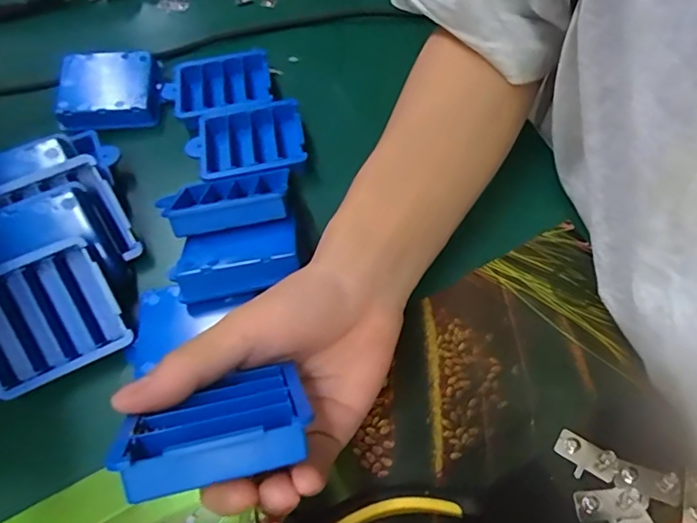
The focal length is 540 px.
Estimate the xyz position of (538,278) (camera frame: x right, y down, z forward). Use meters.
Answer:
(0.113, 0.010, 0.309)

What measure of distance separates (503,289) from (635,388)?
0.087 metres

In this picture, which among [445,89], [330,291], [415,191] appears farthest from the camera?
[445,89]

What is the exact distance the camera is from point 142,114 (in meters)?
0.415

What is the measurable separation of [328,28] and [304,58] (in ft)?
0.127

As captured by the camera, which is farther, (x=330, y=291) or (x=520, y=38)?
(x=520, y=38)

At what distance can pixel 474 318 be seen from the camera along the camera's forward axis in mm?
298

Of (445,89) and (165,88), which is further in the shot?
(165,88)

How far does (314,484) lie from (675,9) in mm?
202

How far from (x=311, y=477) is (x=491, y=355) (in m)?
0.131

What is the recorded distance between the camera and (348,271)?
0.859 ft

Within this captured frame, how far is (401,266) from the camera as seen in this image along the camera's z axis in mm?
277

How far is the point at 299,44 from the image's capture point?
462 mm

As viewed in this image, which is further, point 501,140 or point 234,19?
point 234,19

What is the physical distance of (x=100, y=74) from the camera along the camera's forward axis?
0.418 metres

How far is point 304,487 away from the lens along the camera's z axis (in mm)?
194

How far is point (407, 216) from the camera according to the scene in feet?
0.938

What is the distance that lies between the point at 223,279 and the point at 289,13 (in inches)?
11.98

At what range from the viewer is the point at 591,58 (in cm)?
23.1

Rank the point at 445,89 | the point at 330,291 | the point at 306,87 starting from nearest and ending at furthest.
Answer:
1. the point at 330,291
2. the point at 445,89
3. the point at 306,87

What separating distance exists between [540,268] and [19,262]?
28.5cm

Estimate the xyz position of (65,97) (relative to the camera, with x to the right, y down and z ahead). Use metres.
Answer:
(-0.197, -0.115, 0.404)

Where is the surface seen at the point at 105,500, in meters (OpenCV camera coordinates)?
(-0.115, 0.114, 0.267)
